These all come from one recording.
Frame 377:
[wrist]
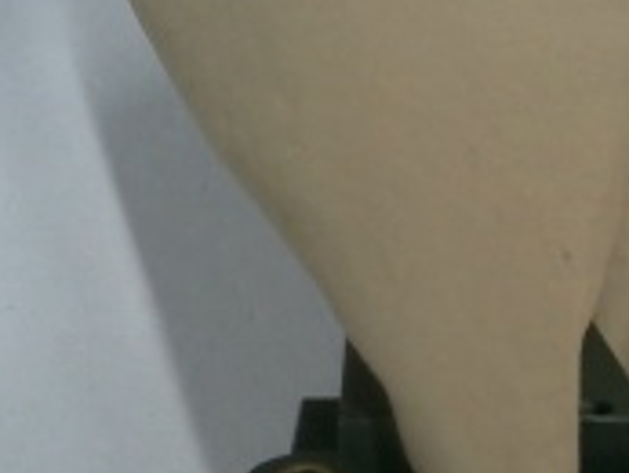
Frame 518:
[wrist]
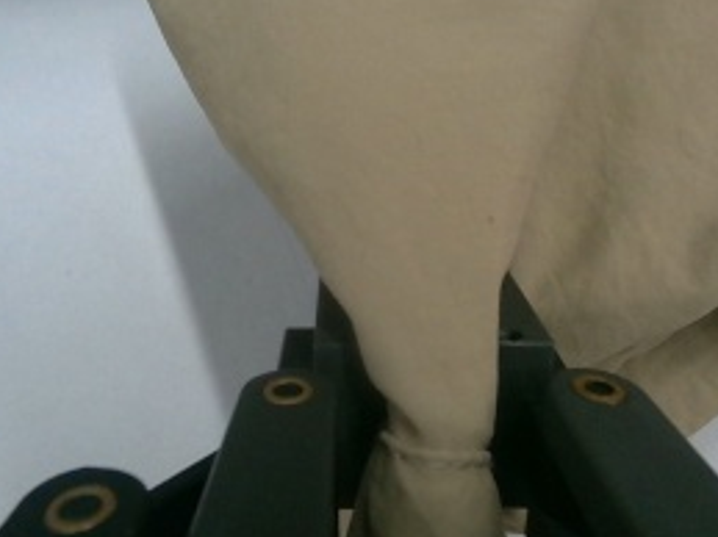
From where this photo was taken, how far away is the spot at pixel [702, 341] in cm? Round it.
The spot at pixel [702, 341] sits about 13 centimetres away.

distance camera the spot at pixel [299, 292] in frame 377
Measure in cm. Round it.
Estimated at 16 centimetres.

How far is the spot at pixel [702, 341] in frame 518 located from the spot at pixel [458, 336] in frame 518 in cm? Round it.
Approximately 8 centimetres.

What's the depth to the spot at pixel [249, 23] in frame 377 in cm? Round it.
Looks like 9 centimetres.

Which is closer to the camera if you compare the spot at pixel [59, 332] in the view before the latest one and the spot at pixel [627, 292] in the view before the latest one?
the spot at pixel [627, 292] in the view before the latest one

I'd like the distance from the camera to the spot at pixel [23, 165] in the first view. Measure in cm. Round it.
18 centimetres, roughly.

